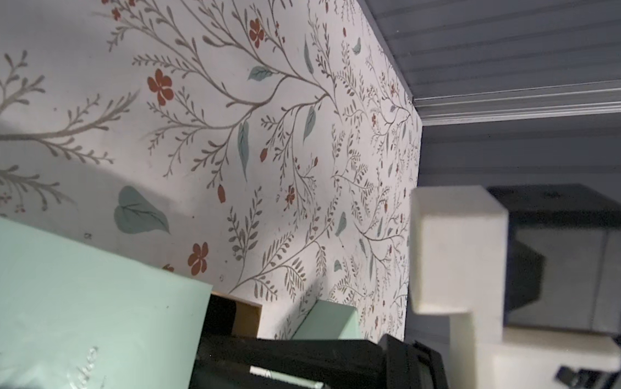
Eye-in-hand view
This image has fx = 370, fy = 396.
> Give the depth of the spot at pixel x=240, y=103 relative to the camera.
I'd say 8.4in.
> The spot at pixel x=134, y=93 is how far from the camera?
Maybe 5.6in.
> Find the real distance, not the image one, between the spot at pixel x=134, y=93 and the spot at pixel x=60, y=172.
Somewhere around 1.8in.
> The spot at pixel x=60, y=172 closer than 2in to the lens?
no
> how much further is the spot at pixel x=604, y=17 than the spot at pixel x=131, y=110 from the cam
Just about 14.3in.
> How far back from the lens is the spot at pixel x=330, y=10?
It's 13.0in away.
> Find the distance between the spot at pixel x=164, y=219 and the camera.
6.3in from the camera.
